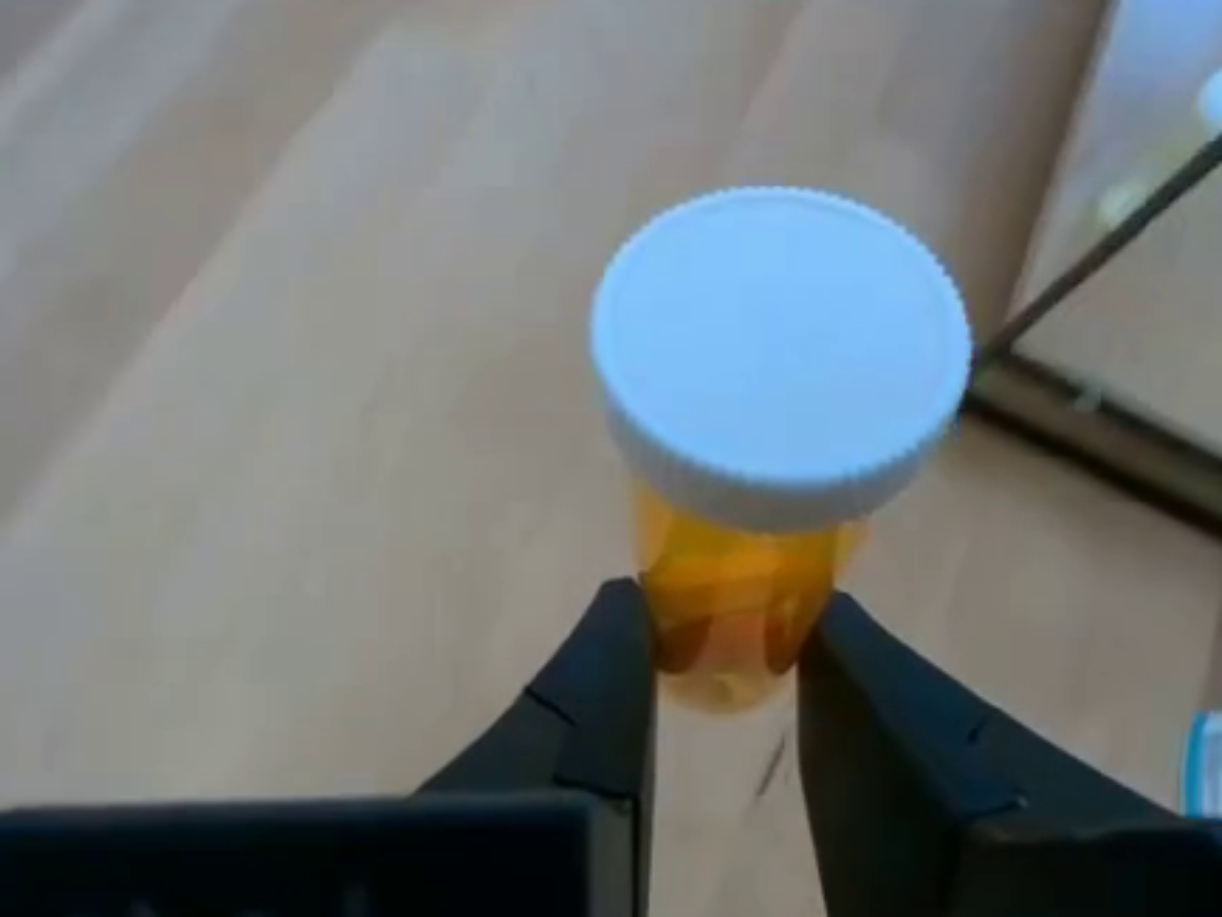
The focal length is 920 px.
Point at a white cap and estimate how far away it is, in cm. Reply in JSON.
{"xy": [777, 308], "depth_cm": 7.2}
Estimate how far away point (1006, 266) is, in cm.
36.2
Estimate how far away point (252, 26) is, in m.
0.321
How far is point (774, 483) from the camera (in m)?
0.066
